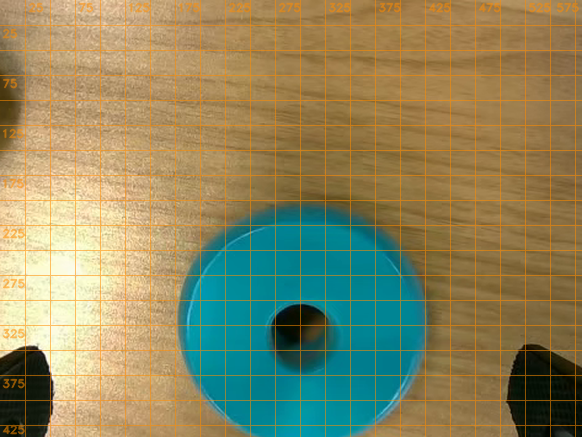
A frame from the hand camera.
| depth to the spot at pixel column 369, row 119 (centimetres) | 12.9 |
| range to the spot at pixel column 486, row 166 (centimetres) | 13.0 |
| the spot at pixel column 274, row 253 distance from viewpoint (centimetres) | 11.4 |
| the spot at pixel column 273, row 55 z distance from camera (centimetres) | 12.8 |
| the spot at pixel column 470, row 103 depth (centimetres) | 12.8 |
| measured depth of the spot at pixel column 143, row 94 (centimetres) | 13.0 |
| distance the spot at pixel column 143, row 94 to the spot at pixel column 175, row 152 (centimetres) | 1.8 |
